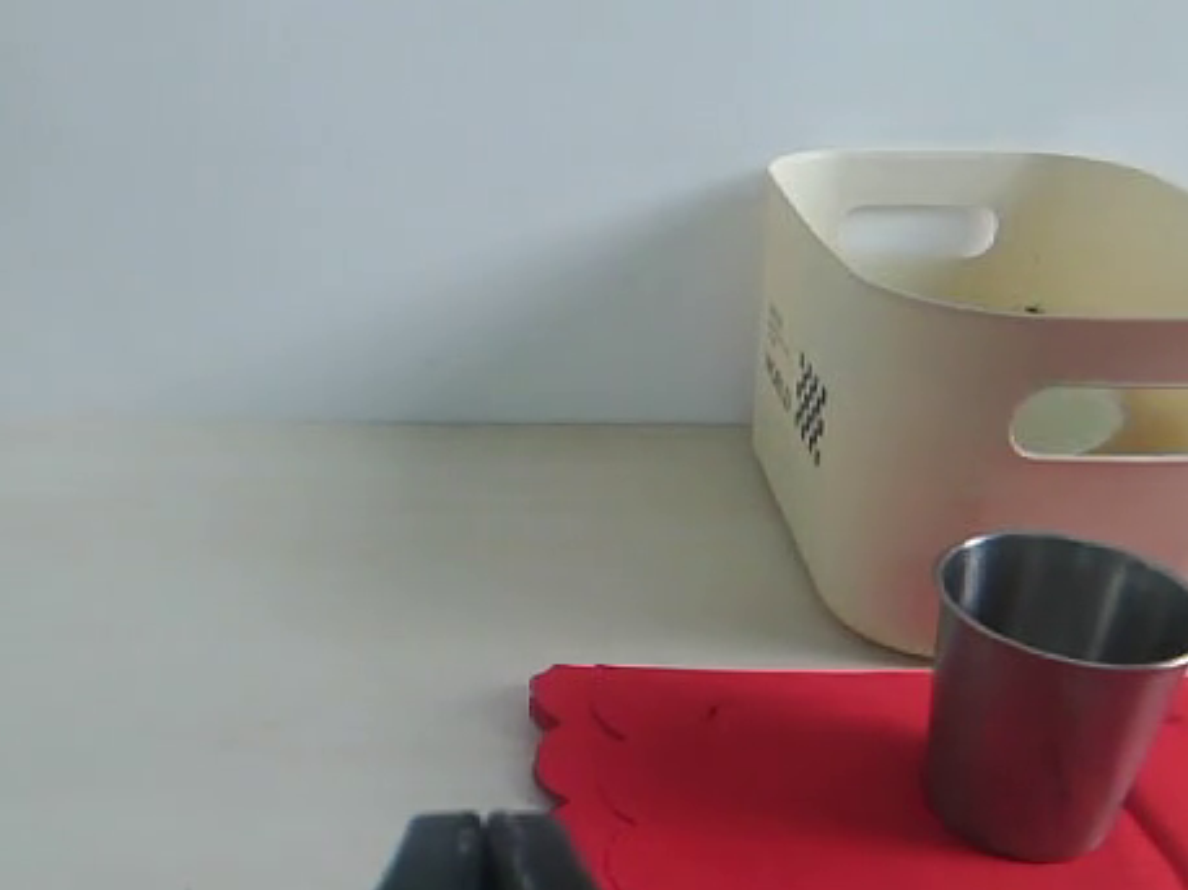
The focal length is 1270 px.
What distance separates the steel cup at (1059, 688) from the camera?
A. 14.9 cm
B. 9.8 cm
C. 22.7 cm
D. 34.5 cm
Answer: D. 34.5 cm
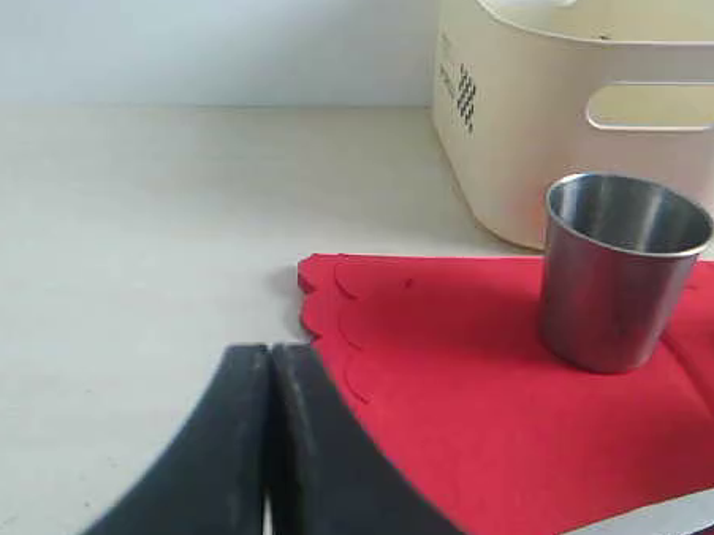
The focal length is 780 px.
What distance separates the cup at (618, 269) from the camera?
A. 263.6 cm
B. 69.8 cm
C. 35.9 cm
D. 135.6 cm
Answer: C. 35.9 cm
